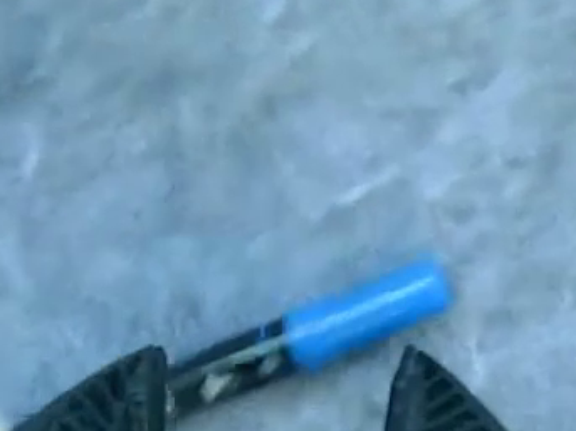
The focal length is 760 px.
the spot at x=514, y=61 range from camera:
11.9 centimeters
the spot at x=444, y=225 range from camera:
12.6 centimeters
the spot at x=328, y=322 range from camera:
12.5 centimeters
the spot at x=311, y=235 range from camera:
13.0 centimeters
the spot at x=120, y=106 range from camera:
13.1 centimeters
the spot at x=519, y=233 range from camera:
12.4 centimeters
